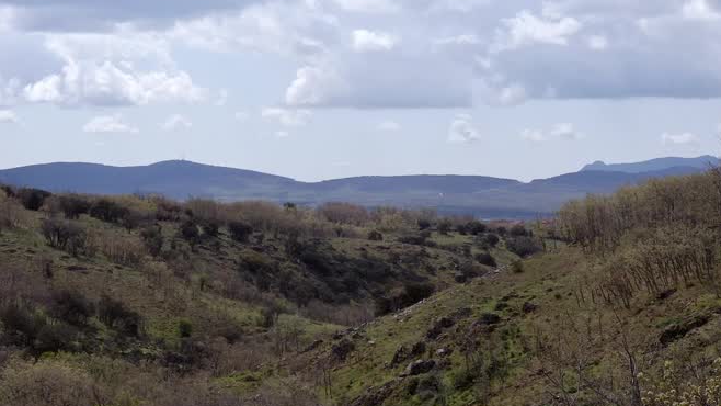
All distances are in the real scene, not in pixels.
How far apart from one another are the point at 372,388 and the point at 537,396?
785 inches

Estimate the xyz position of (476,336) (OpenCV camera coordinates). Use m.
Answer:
(8.70, 10.06, 72.06)

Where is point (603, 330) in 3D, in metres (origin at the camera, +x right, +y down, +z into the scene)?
(15.49, 8.17, 61.26)

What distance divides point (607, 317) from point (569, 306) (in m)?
7.32

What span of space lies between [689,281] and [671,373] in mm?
45781

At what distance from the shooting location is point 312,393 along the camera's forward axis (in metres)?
69.0

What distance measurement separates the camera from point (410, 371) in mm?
72098

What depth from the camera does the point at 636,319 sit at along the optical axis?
6082cm

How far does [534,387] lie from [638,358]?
12813 mm

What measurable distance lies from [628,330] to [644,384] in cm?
2464

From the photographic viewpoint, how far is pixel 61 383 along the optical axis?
2622 inches

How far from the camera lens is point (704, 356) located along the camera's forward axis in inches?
1846

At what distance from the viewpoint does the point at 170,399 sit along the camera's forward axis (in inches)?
2463

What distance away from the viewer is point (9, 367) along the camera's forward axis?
71362 mm

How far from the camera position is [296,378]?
7577cm

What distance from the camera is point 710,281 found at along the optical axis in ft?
201

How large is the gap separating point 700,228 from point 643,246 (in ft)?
13.1

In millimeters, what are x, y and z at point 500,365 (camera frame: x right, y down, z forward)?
(9585, 11203, 65708)
